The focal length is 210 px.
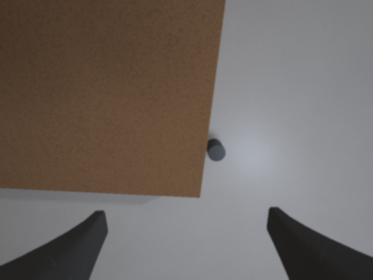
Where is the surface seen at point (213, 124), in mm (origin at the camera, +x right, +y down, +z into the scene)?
(26, -15, 203)

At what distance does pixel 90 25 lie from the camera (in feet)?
0.471

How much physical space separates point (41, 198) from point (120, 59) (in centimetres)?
17.4

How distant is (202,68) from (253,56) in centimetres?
5.8

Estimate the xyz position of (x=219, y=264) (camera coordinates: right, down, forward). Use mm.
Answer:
(41, 157, 265)

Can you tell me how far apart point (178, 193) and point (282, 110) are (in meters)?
0.127

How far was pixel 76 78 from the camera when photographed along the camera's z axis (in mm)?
154

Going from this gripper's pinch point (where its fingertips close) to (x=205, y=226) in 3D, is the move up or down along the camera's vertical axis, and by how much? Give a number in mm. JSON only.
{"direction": "down", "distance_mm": 64}

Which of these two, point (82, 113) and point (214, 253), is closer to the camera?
point (82, 113)

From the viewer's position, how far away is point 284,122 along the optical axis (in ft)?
0.676

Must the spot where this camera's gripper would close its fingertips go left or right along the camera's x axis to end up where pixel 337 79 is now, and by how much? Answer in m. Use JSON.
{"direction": "right", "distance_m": 0.139}

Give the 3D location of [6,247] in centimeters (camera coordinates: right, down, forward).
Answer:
(-20.7, 12.3, 24.1)

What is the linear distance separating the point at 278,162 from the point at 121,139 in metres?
0.160

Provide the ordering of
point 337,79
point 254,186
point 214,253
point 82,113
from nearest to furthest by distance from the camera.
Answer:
1. point 82,113
2. point 337,79
3. point 254,186
4. point 214,253

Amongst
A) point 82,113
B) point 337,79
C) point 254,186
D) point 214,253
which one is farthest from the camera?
point 214,253

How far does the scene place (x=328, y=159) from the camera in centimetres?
22.2

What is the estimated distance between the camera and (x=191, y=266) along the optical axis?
264 millimetres

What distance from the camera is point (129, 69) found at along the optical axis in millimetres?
154

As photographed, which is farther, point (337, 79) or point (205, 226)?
point (205, 226)

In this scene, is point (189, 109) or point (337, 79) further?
point (337, 79)

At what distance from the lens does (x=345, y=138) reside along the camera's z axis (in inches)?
8.46

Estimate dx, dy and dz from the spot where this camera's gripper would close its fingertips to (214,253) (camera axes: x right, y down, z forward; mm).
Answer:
(34, 104, 164)

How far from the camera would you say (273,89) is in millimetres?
195

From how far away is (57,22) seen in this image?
14.2 cm

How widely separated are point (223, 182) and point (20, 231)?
9.13 inches

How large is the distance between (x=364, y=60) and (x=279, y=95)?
0.263 ft

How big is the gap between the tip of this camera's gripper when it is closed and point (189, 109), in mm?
93
